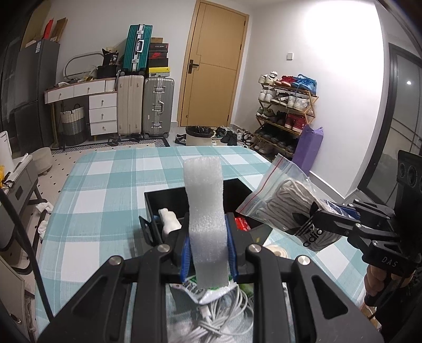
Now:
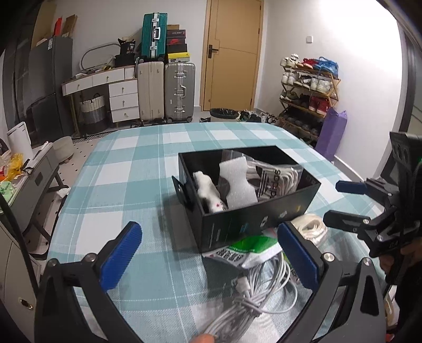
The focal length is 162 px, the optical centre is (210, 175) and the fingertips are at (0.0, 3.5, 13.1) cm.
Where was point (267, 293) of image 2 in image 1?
[225, 318]
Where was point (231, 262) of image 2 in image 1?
[193, 295]
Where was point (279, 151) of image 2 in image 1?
[241, 185]
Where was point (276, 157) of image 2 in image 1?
[238, 190]
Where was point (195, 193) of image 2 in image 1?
[158, 232]
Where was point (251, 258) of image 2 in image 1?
[208, 294]
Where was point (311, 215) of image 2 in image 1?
[274, 246]
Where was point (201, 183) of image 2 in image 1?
[166, 220]
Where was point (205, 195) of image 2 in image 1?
[169, 231]
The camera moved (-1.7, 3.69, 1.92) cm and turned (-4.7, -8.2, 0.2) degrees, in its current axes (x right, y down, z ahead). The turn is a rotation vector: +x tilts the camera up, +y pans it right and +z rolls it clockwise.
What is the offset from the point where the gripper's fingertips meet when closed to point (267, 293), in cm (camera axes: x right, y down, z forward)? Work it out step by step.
Same point in image 1: (225, 318)
Lens distortion: too large to triangulate
Depth by eye ≈ 11.1 cm
Right of the camera ≈ 5.2 cm
Down from the camera ≈ 10.6 cm
From the fingertips = (right, down, depth) - fingertips = (5.2, 10.6, 11.1) - (0.0, 3.5, 13.1) = (5.2, 7.1, -2.0) cm
Between the fingers? no
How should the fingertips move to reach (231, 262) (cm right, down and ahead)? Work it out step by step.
Same point in image 1: (193, 295)
Lens distortion: too large to triangulate
Depth by eye ≈ 13.6 cm
Right of the camera ≈ 2.0 cm
Down from the camera ≈ 8.2 cm
From the fingertips = (right, down, depth) - fingertips = (2.0, 8.2, 13.6) - (0.0, 3.5, 13.1) = (2.0, 4.7, 0.5) cm
Between the fingers? no
